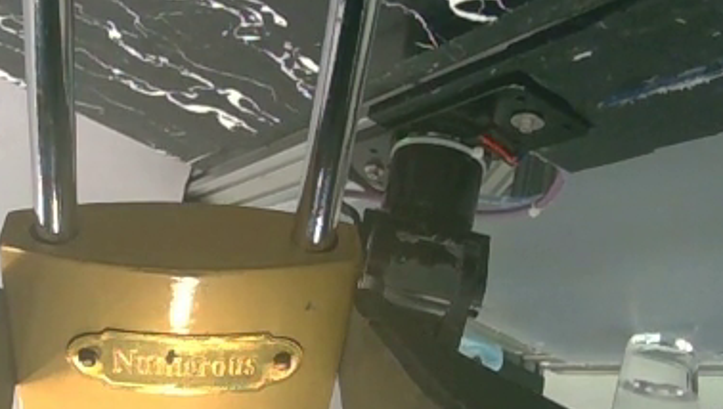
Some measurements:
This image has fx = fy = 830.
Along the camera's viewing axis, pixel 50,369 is 13.3 centimetres out.
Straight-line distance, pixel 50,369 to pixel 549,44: 39.6 centimetres.
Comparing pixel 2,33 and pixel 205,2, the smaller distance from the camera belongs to pixel 205,2.
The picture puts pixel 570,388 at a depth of 110.5 centimetres.
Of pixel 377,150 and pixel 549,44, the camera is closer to pixel 549,44.
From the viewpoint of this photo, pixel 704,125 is 52.2 centimetres away.
